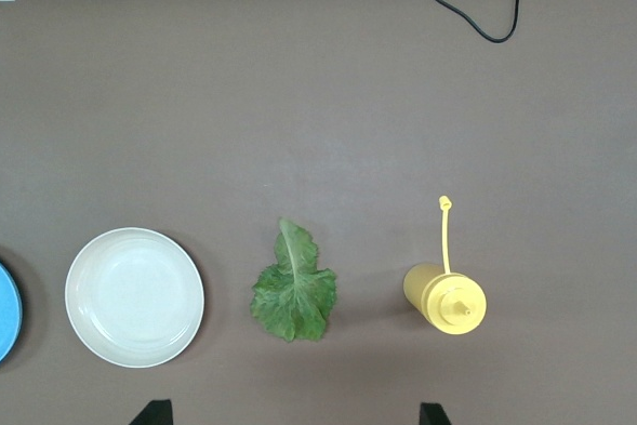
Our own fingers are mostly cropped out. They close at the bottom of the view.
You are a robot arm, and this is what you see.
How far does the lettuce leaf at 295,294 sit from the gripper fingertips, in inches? roughly 16.5 inches
